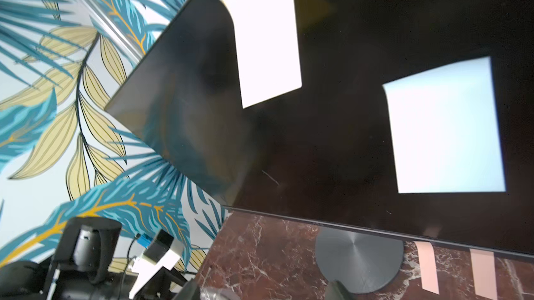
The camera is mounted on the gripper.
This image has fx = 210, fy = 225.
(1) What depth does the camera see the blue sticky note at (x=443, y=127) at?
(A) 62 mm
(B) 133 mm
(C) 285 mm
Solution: B
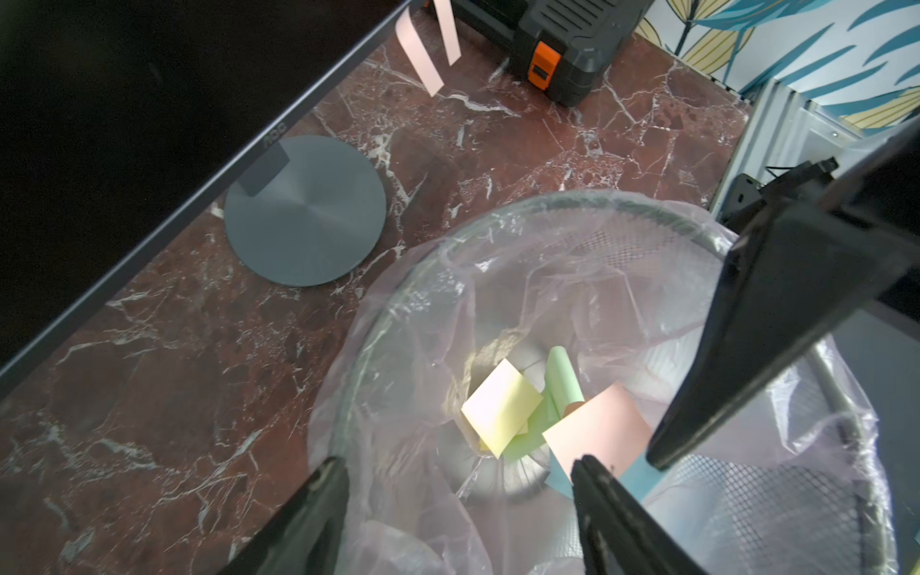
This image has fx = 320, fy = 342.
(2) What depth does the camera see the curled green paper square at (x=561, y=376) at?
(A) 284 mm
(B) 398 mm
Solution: A
